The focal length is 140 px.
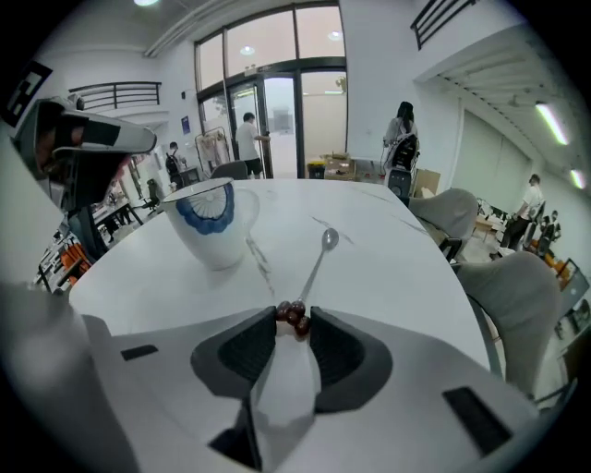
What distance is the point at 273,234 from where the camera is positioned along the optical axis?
211 millimetres

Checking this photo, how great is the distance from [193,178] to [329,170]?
334.1 centimetres

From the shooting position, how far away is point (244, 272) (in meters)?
0.153

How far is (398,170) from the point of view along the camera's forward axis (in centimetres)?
130.0

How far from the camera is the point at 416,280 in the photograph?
12.5 cm

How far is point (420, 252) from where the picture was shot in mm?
158

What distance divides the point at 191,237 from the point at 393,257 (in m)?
0.235

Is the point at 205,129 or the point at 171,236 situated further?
the point at 205,129

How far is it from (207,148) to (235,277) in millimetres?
3729

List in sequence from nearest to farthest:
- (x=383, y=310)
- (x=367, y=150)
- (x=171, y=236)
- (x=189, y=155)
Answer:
1. (x=383, y=310)
2. (x=171, y=236)
3. (x=367, y=150)
4. (x=189, y=155)

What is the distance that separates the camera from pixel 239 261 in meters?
0.166

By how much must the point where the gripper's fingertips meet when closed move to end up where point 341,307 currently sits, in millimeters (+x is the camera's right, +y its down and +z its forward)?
(48, 7, 7)

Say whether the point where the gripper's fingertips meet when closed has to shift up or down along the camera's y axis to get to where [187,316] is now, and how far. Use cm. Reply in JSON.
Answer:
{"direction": "down", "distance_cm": 2.3}

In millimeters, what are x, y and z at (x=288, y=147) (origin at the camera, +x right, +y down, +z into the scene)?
(-129, -1903, 2576)

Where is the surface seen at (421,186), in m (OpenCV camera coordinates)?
(2.427, -1.026, 2.040)

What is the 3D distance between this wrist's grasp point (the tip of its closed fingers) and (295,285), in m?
0.030

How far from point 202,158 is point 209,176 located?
48.0 centimetres

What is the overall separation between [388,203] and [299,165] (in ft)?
9.435

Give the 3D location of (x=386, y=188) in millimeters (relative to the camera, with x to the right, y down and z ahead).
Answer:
(293, -163, 387)

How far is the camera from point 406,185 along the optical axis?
1.331 meters

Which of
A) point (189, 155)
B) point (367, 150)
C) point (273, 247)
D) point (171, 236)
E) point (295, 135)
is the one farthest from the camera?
point (189, 155)

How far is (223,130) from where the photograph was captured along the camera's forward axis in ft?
7.554

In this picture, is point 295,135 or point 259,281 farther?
point 295,135

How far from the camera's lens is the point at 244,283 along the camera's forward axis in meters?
0.140

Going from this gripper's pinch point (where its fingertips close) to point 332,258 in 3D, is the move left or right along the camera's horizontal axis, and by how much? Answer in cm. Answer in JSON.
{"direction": "right", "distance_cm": 5.2}

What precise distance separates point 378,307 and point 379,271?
47 millimetres

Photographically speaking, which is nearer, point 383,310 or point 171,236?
point 383,310
